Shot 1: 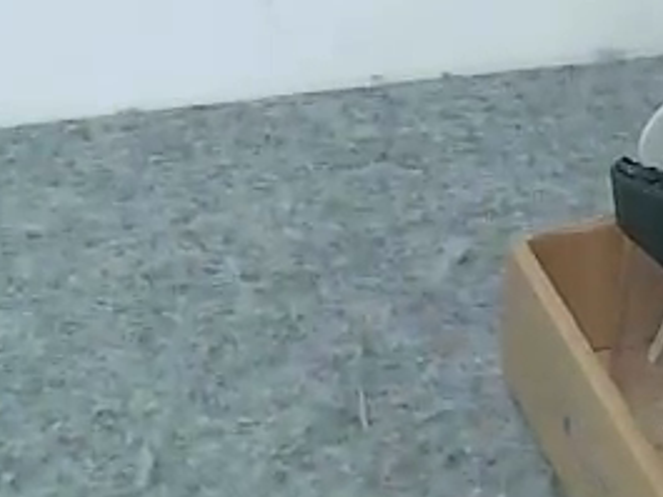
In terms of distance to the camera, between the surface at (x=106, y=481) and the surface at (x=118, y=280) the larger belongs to the surface at (x=118, y=280).
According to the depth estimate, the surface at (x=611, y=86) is 443 millimeters from the camera.
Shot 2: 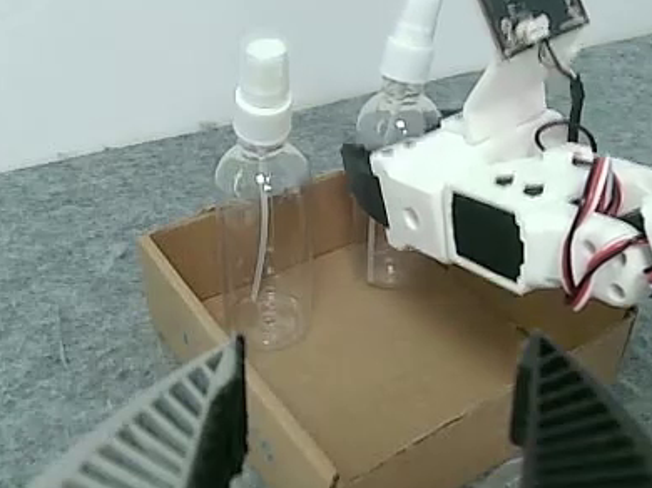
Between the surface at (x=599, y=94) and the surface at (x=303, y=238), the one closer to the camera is the surface at (x=303, y=238).
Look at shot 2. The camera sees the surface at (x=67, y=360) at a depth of 337 millimeters.
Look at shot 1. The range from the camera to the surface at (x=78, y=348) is 345 millimeters.
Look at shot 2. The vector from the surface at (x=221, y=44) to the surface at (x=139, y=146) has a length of 84 millimeters.
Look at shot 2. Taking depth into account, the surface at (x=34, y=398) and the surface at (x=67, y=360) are 23 millimeters apart.
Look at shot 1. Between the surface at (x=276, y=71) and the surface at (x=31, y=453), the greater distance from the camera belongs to the surface at (x=276, y=71).
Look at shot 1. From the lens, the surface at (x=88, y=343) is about 346 millimeters away.
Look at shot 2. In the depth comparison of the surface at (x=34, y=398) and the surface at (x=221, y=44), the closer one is the surface at (x=34, y=398).
